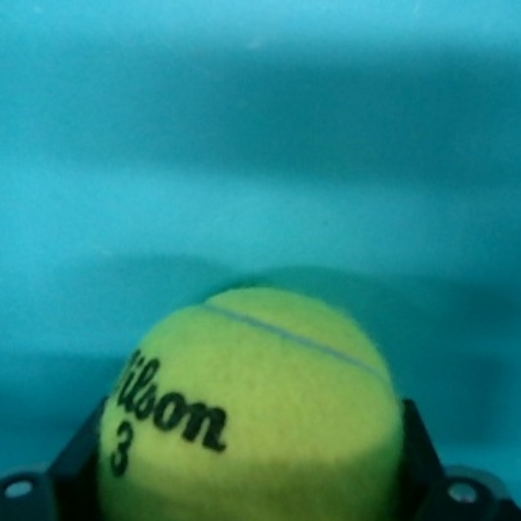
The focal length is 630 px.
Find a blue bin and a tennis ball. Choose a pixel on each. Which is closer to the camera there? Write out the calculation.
Blue bin: pixel (454, 72), depth ≈ 15.1 cm
Tennis ball: pixel (252, 456), depth ≈ 11.5 cm
Comparison: 11.5 < 15.1
Answer: tennis ball
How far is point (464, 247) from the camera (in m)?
0.165
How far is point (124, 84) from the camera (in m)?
0.151
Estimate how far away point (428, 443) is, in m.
0.132
